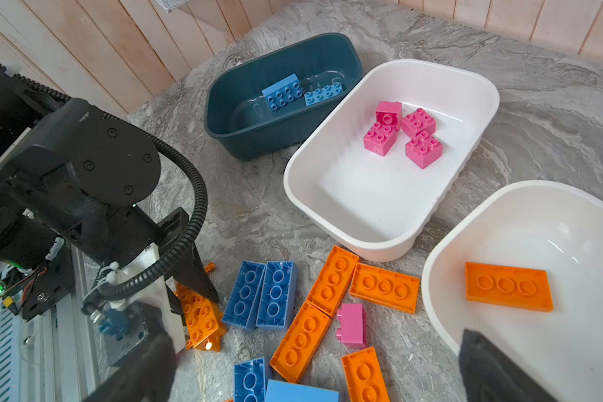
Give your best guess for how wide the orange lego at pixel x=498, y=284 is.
1.3 in
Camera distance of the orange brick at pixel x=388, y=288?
11.5 in
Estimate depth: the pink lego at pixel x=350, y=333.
10.1 in
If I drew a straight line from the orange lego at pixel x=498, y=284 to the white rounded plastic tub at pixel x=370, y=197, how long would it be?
6.1 in
